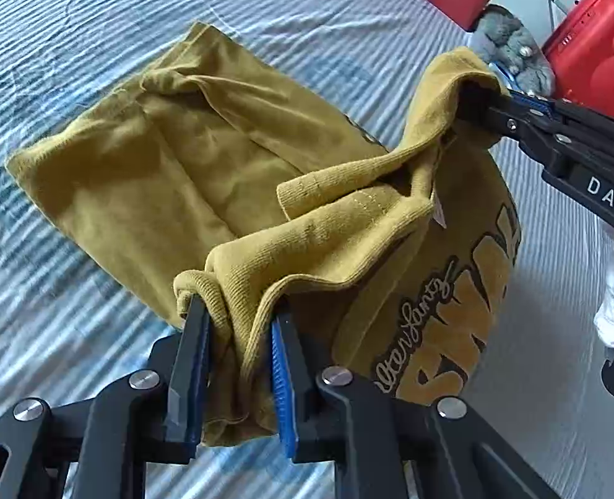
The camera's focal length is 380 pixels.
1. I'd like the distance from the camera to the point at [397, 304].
16 cm
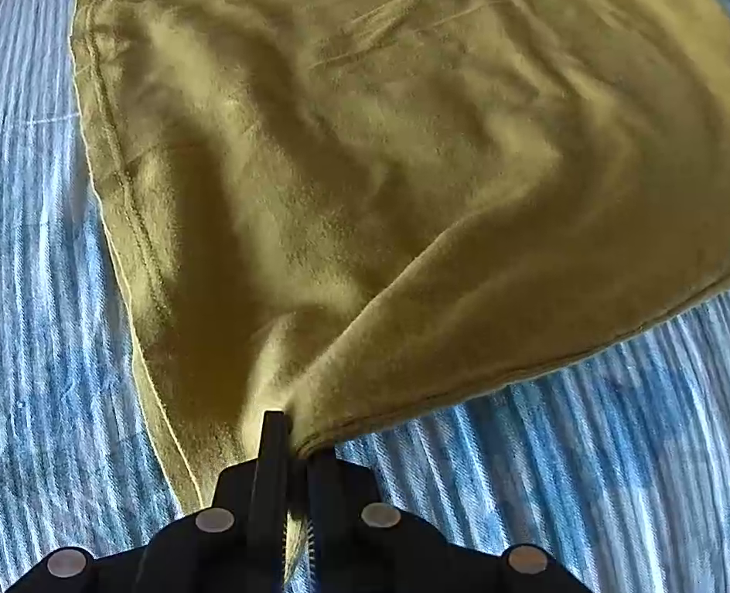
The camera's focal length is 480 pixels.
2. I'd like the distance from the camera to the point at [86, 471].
17 cm
